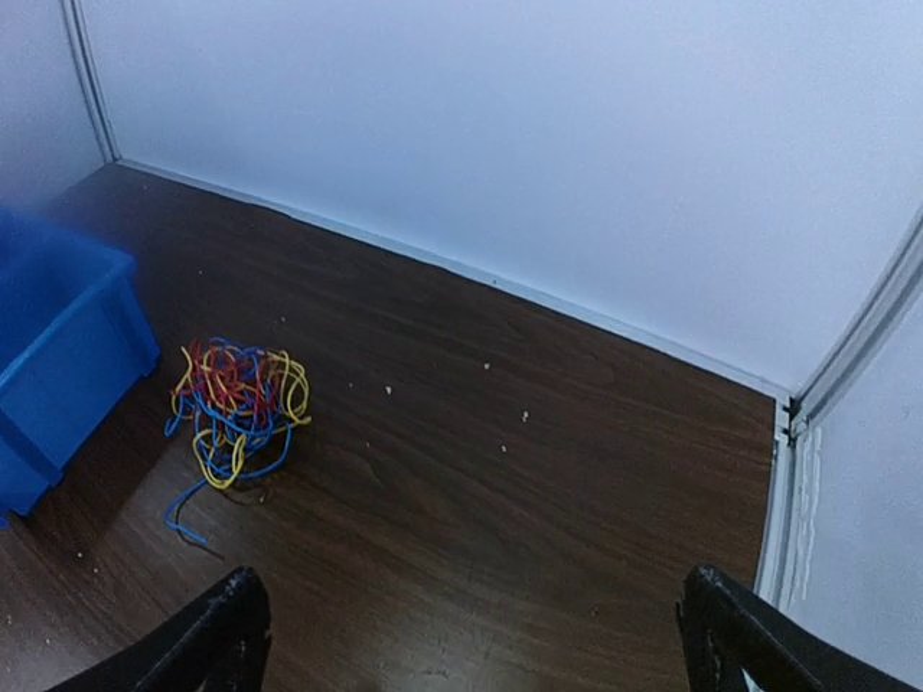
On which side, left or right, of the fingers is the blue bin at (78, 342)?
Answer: left
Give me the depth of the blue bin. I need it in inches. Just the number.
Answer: 11.9
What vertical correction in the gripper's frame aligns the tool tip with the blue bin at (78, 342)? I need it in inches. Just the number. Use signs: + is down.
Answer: 1.3
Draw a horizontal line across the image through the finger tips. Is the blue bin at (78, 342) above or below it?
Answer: above
